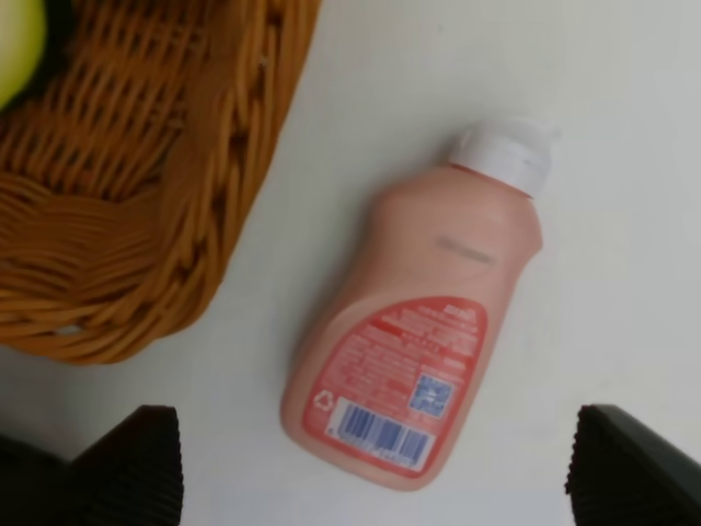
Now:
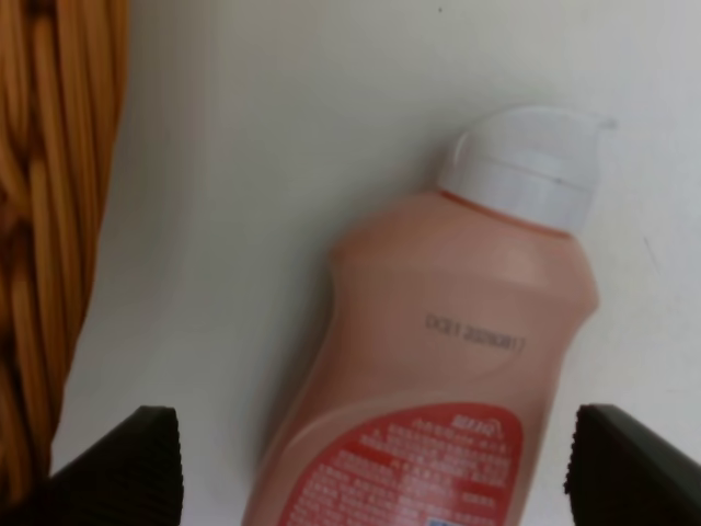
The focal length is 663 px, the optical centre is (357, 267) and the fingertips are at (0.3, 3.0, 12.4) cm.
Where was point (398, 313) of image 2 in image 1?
[418, 236]
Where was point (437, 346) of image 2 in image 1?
[441, 258]
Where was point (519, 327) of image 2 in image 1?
[493, 249]
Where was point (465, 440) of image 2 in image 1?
[451, 322]
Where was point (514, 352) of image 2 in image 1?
[489, 266]
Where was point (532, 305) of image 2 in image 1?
[503, 236]
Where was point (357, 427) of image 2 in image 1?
[381, 310]
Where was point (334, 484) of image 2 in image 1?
[361, 348]
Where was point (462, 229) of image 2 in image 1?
[464, 185]
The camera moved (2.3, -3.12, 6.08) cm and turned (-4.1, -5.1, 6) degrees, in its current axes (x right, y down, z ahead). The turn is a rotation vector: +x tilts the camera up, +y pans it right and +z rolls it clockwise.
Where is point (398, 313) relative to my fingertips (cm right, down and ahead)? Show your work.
Same point in image 1: (418, 236)
Lens distortion: small
Corrected for the turn = (418, 236) rotated by (4.1, 5.1, -6) degrees = (472, 178)
Parallax in y = 178 − 313 = -135 px
Pixels from centre = 178 − 267 = -89 px
Depth = (focal length × move down − pixels from centre × move ahead) / parallax = (663 × (-3.12) − (-89) × 6.08) / (-135) = (-2068.56 − (-541.12)) / (-135) = -1527.44 / (-135) = 11.3 cm
Right of the camera = (x − centre x) × depth / focal length = (398 − 357) × 11.3 / 663 = 0.7 cm
Down from the camera = (y − centre y) × depth / focal length = (313 − 267) × 11.3 / 663 = 0.8 cm
Offset = (right, down, depth) − fingertips = (0.7, 0.8, 11.3) − (0.3, 3.0, 12.4) = (0.4, -2.2, -1.1) cm
Would the fingertips close on that exact spot? no
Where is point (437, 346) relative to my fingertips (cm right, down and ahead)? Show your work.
Same point in image 1: (441, 258)
Lens distortion: small
Corrected for the turn = (441, 258) rotated by (4.1, 5.1, -6) degrees = (498, 198)
Parallax in y = 198 − 346 = -148 px
Pixels from centre = 198 − 267 = -69 px
Depth = (focal length × move down − pixels from centre × move ahead) / parallax = (663 × (-3.12) − (-69) × 6.08) / (-148) = (-2068.56 − (-419.52)) / (-148) = -1649.04 / (-148) = 11.1 cm
Right of the camera = (x − centre x) × depth / focal length = (437 − 357) × 11.1 / 663 = 1.3 cm
Down from the camera = (y − centre y) × depth / focal length = (346 − 267) × 11.1 / 663 = 1.3 cm
Offset = (right, down, depth) − fingertips = (1.3, 1.3, 11.1) − (0.3, 3.0, 12.4) = (1.0, -1.7, -1.3) cm
Would the fingertips close on that exact spot? no
